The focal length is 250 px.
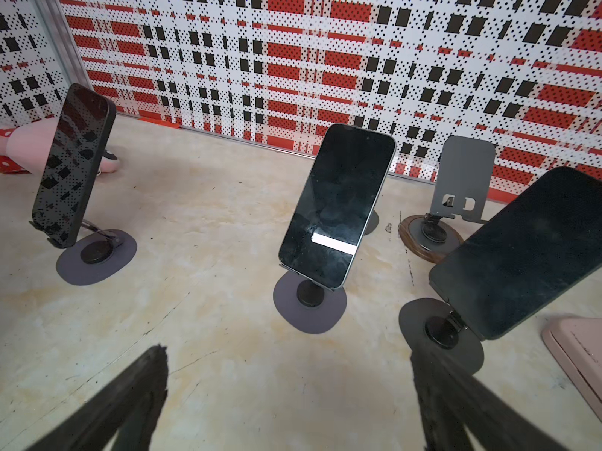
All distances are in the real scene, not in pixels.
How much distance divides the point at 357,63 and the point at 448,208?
1.005 ft

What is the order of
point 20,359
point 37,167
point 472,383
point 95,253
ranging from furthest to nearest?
point 37,167 > point 95,253 > point 20,359 > point 472,383

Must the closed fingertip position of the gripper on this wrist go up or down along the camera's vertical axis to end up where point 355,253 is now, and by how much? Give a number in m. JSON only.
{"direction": "up", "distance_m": 0.025}

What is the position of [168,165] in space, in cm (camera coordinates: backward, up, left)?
(-46.8, 10.7, 25.3)

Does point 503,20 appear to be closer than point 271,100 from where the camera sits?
Yes

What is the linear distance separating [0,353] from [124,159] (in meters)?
0.342

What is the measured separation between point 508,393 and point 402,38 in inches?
19.00

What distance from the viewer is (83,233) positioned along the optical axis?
0.332 meters

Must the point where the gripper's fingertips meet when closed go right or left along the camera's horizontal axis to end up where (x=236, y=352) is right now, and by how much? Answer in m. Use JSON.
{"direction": "left", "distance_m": 0.059}

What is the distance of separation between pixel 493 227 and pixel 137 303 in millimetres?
369

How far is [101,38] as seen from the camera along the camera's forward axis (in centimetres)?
54.9

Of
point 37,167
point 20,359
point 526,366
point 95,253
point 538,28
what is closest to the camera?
point 20,359

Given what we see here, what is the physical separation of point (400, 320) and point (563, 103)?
1.463 feet

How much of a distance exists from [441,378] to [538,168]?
58.8cm

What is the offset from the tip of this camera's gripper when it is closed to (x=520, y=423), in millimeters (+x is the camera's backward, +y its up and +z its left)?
(34, 6, -56)

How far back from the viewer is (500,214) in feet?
0.792

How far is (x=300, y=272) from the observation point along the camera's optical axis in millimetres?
246

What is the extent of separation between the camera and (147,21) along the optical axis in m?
0.506

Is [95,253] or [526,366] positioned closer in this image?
[526,366]

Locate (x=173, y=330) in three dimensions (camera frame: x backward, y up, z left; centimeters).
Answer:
(-25.7, -10.2, 13.3)

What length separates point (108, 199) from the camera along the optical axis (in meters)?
0.387

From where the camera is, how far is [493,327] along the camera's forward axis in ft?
0.722

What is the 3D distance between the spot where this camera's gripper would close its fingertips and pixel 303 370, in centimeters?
17.1

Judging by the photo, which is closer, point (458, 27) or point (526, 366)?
point (526, 366)

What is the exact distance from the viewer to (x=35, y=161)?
1.145 ft

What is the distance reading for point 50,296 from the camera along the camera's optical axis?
0.877 feet

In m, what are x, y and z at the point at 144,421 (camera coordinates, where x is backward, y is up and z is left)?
(-0.080, -0.059, 0.051)
